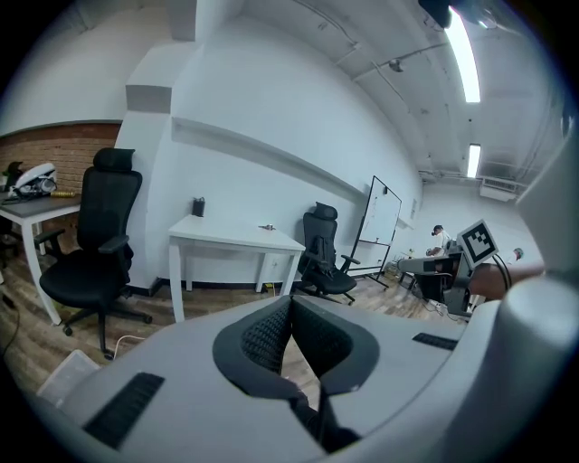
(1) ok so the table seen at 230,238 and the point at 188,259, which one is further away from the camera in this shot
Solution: the point at 188,259
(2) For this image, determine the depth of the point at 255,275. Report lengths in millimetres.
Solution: around 1583 mm
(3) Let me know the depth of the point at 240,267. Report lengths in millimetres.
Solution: around 1461 mm
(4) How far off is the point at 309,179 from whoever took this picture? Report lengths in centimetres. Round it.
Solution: around 160 cm
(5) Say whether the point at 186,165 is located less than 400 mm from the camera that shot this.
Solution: no
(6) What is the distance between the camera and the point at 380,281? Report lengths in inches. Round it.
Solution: around 105 in
